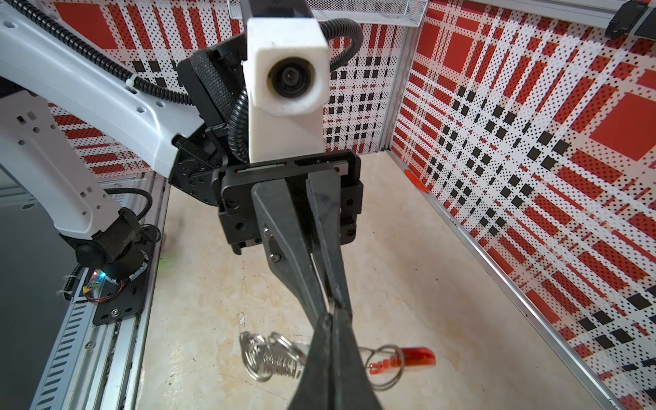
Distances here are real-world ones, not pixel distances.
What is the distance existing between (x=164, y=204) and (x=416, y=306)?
65.6 cm

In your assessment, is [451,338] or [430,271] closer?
[451,338]

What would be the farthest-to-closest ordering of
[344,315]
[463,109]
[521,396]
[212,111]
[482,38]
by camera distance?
[463,109] > [482,38] > [521,396] > [212,111] > [344,315]

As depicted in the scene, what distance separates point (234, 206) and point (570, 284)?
646mm

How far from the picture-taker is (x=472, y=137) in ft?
1.940

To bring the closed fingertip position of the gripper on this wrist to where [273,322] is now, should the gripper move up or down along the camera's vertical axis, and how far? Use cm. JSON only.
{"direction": "down", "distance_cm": 16.4}

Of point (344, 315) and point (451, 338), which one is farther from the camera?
point (451, 338)

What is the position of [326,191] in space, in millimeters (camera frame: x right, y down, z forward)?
(-3, -5, 137)

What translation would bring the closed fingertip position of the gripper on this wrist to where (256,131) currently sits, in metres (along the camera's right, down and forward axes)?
(-0.040, -0.086, 0.031)

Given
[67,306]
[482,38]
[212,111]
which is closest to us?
[212,111]

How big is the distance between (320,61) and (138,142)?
0.217 m

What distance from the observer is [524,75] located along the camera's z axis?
0.457m

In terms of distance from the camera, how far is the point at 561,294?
0.480m

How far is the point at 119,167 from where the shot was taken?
0.641m

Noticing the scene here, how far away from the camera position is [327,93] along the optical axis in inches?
4.35

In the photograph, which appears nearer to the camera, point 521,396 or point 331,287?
point 331,287

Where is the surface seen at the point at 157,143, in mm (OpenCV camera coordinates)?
(-165, -50, 217)

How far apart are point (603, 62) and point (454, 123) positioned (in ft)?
0.939

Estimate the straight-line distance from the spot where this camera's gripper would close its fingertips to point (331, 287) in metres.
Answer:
0.018

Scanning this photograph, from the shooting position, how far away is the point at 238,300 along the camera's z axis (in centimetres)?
45.2

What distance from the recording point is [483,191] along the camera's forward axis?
1.957 feet

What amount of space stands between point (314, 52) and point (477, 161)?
2.058 ft

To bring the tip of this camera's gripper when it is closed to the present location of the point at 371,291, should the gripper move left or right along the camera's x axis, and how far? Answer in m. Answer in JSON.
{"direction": "right", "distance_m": 0.087}

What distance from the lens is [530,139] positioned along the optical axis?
473 mm

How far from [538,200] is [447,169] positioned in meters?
0.237

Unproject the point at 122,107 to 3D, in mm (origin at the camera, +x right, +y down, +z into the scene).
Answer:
(-191, -80, 210)

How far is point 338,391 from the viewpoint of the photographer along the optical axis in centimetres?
6.1
